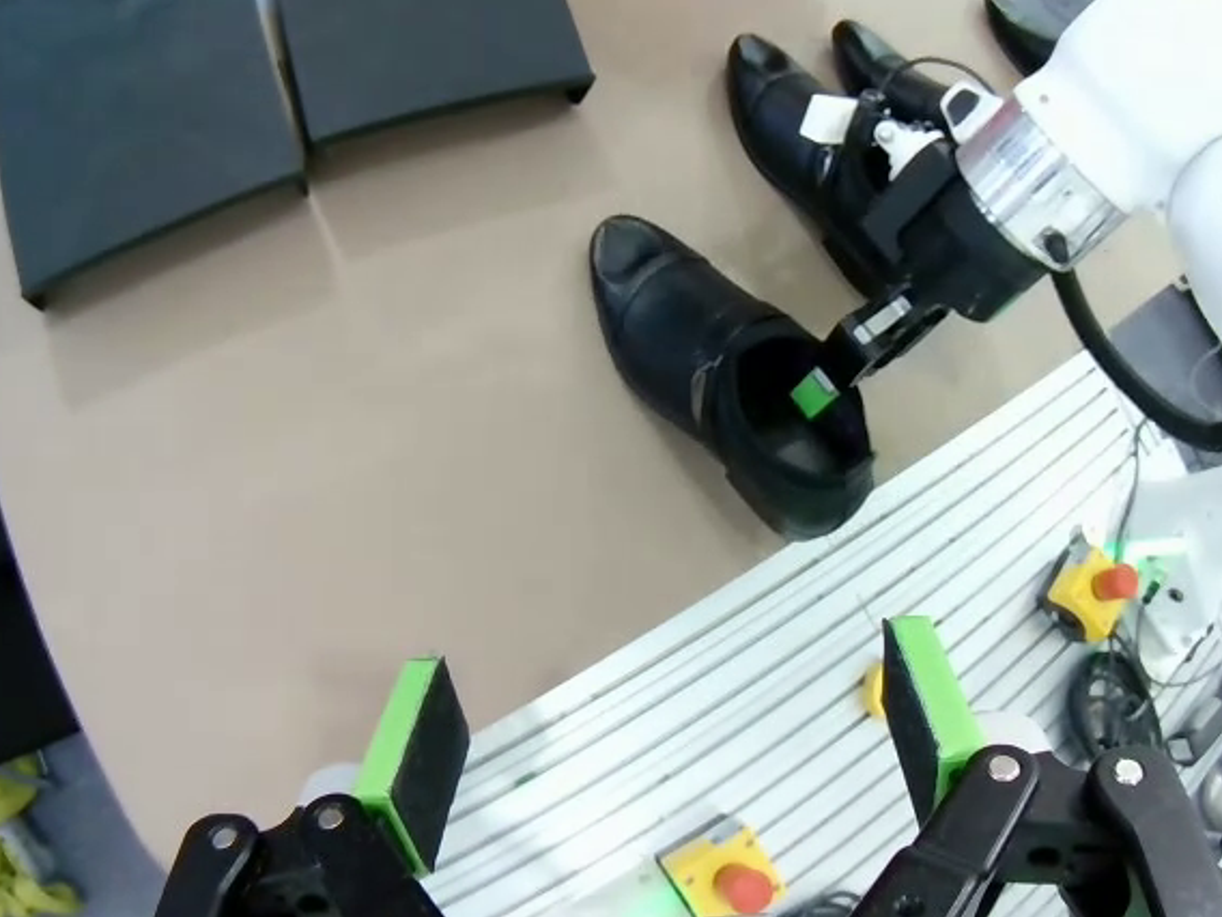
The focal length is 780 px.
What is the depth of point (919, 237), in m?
0.39
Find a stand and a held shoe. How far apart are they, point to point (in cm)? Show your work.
Stand: pixel (130, 87), depth ≈ 40.4 cm
Held shoe: pixel (721, 367), depth ≈ 45.8 cm
Offset across the image ≈ 43.9 cm
Depth offset = 45.8 - 40.4 = 5.4 cm
Total distance = √(offset across the image² + depth offset²) = √(43.9² + 5.4²) = 44.2 cm
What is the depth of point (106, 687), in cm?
38.9
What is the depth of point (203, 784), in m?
0.39
